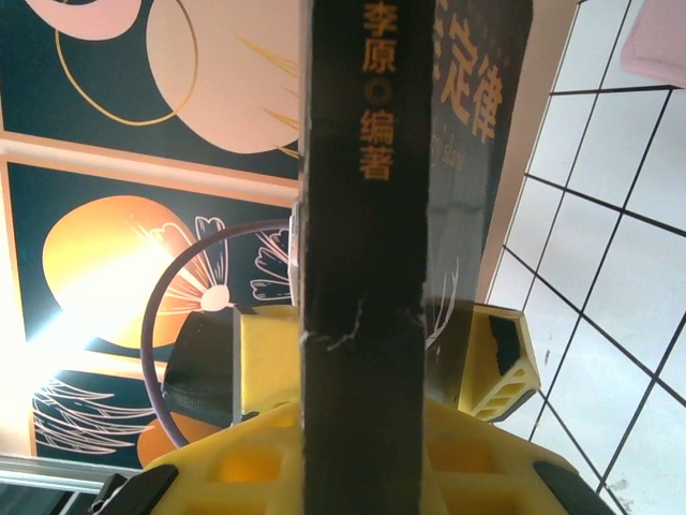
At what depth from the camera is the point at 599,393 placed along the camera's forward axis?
0.355 metres

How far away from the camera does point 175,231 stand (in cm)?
65.0

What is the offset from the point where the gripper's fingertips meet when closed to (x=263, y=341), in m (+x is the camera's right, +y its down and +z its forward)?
(-0.029, -0.007, 0.052)

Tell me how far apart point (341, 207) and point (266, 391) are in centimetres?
10.7

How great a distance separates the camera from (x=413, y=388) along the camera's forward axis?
0.050 m

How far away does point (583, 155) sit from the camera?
1.413ft

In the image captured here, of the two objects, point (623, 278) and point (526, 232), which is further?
point (526, 232)

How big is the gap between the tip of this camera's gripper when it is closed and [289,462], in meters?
0.032

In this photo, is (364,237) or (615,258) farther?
(615,258)

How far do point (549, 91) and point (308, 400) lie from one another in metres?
0.599

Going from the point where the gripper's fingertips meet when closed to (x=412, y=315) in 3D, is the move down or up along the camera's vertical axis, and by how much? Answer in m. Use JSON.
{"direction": "up", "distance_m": 0.028}

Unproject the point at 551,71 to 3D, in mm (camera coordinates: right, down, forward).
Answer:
(265, -242, 532)

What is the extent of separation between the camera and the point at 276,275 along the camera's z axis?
0.653 meters

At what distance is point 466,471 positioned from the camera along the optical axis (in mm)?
70

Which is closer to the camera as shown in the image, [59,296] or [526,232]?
[526,232]

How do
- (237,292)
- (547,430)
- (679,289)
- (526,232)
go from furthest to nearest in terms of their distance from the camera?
(237,292) → (526,232) → (547,430) → (679,289)

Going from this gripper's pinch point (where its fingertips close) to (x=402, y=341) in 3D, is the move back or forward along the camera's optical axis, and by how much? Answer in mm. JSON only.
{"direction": "back", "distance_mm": 43}

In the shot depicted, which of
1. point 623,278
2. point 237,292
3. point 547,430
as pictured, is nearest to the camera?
point 623,278

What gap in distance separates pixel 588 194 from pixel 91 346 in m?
0.776

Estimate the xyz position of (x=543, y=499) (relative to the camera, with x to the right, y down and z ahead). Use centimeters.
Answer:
(2.6, 3.0, 5.3)

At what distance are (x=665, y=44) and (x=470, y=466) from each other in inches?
14.51

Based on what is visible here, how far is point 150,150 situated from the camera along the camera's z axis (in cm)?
60.8

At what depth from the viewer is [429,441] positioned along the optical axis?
0.069 metres

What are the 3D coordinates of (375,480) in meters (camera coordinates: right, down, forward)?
(0.004, 0.026, 0.051)

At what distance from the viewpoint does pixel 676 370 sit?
0.938ft

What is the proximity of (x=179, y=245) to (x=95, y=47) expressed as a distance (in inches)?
11.35

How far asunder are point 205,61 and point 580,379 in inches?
22.84
